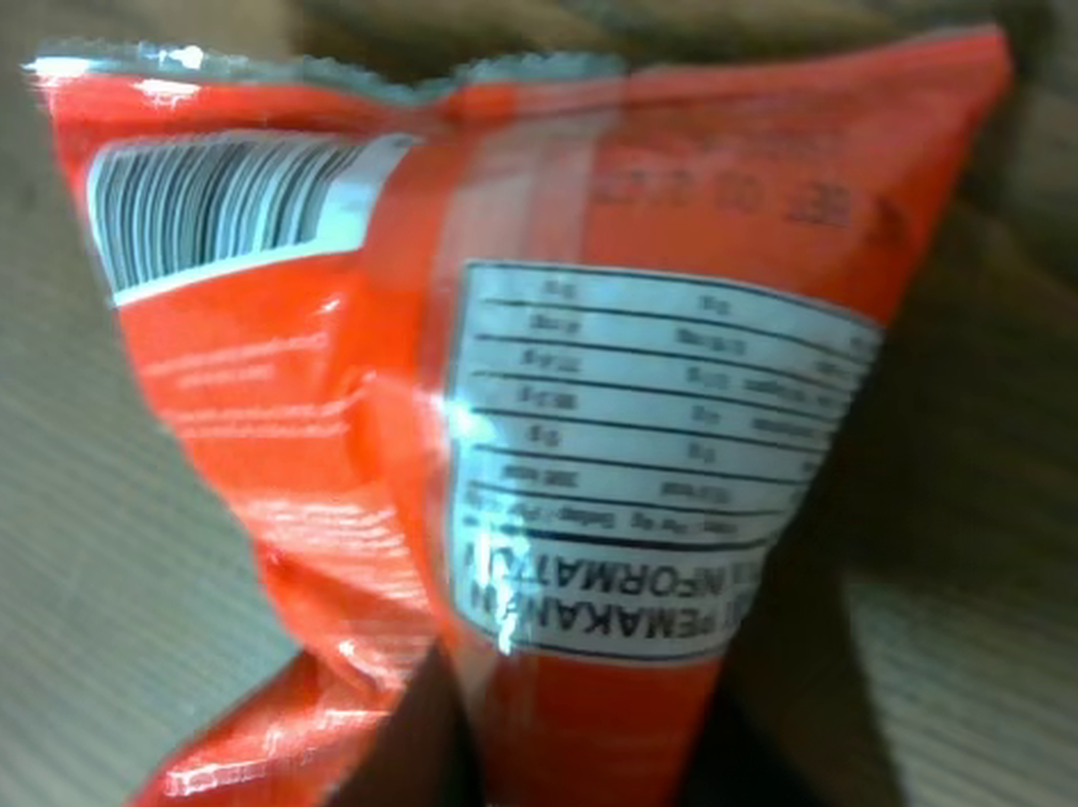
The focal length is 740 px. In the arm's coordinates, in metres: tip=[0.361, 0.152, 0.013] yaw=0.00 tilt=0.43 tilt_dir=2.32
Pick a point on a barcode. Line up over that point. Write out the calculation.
Barcode: pixel (210, 204)
Going straight down, the gripper lands at: (550, 678)
Error right in the picture ≈ -0.043 m
Error up in the picture ≈ 0.060 m
Picture right, in the arm's axes = (cos(yaw), sin(yaw)) = (cos(0.00), sin(0.00)) = (1.000, 0.000)
Picture up, in the arm's axes = (-sin(yaw), cos(yaw)) = (0.000, 1.000)
Move = error right * picture right + error up * picture up = -0.043 * (1.000, 0.000) + 0.060 * (0.000, 1.000) = (-0.043, 0.060) m
Target = tip + move = (0.361, 0.152) + (-0.043, 0.060) = (0.318, 0.212) m
Length of the move = sqrt((-0.043)^2 + 0.060^2) = 0.074 m
Already lined up (within 0.02 m)? 0.074 >= 0.02, so no
